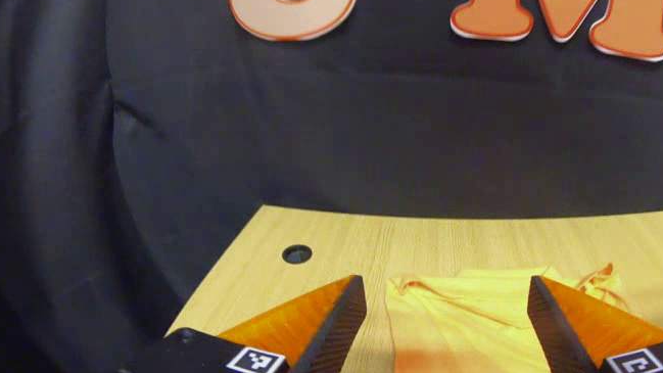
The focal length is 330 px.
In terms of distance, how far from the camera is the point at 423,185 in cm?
56.9

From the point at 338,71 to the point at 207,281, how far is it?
47.5 cm

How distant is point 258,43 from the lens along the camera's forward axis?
0.51 meters

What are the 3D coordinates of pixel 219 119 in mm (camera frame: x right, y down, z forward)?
(-231, -138, 615)

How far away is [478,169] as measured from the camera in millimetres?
509

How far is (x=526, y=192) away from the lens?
0.51m

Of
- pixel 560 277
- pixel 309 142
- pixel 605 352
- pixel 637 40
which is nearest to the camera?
pixel 605 352

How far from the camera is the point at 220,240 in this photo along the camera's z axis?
0.76 m

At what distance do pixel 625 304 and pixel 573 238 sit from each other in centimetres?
20.7

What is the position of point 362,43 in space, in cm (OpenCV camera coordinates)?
(3.3, -23.7, 44.2)

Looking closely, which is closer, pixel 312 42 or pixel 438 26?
pixel 438 26

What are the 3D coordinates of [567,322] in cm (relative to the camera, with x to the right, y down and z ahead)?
(8.1, 6.4, 9.1)

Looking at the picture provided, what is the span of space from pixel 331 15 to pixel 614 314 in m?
0.50

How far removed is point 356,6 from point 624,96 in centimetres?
44.7

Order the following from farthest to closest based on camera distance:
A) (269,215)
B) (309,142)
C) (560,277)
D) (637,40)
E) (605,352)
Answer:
(269,215) → (309,142) → (560,277) → (637,40) → (605,352)

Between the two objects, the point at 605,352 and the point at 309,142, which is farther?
the point at 309,142

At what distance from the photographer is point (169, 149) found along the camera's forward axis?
0.67 m

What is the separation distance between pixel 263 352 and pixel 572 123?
0.52m

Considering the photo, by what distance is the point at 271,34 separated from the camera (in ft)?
1.58

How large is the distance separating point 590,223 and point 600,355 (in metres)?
0.63

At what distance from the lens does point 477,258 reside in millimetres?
520

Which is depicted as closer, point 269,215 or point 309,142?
point 309,142

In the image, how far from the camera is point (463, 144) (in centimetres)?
48.9
